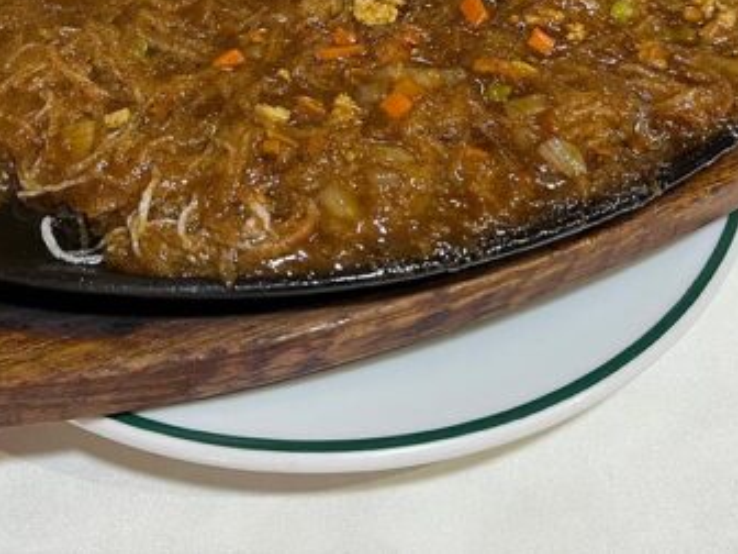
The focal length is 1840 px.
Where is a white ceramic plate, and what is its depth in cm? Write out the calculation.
Position in the image: (453, 377)
Edge pixels: (77, 423), (730, 264)
Apparent size = √((730 - 77)² + (423 - 264)²) = 672 px
True size ≈ 17.1 cm
Distance from the camera = focal length × true size / apparent size = 1840 × 17.1 / 672 = 46.8 cm
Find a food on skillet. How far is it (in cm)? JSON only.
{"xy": [337, 51], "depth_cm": 49.8}
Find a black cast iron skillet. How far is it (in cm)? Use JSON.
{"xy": [14, 223], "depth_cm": 47.3}
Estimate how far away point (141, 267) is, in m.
0.450
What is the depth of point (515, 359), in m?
0.476
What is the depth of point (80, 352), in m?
0.441
